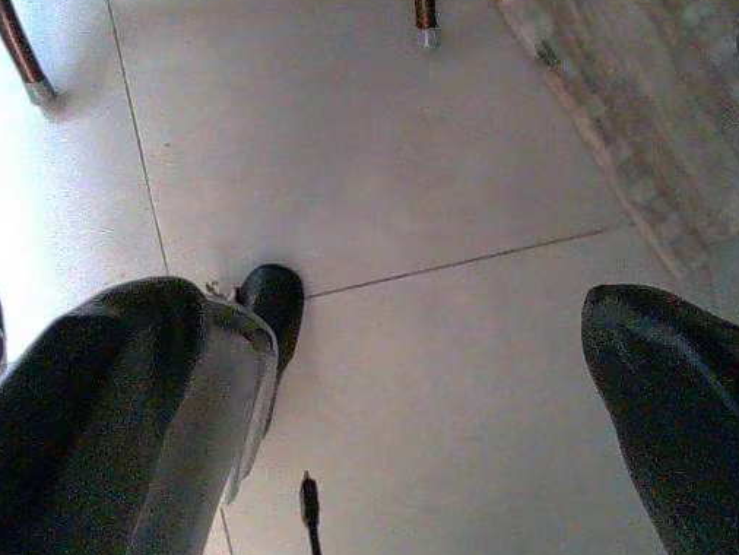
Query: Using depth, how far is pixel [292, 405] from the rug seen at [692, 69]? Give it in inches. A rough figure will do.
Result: 23
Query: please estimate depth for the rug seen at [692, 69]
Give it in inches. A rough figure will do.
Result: 25
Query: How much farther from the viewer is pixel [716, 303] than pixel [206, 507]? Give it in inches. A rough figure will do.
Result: 19
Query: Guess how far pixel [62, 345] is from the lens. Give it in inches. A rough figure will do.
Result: 3
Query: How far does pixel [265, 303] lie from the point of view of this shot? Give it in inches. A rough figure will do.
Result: 23
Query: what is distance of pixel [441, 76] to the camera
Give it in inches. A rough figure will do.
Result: 24
